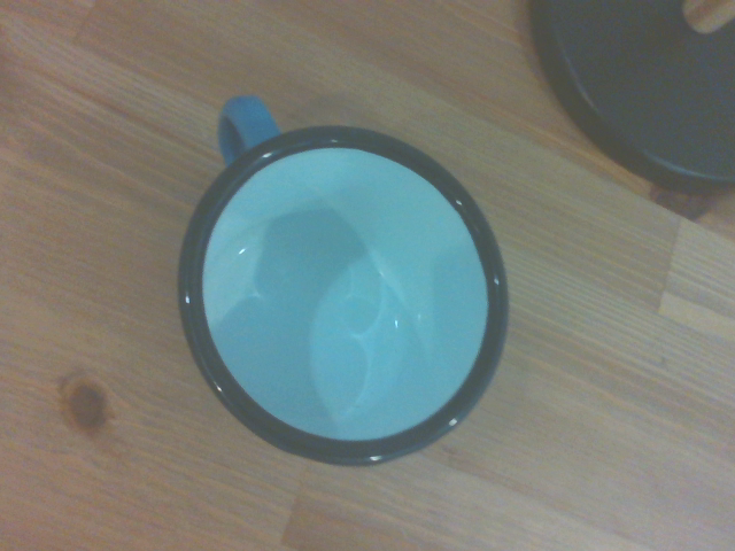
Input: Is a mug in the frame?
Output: yes
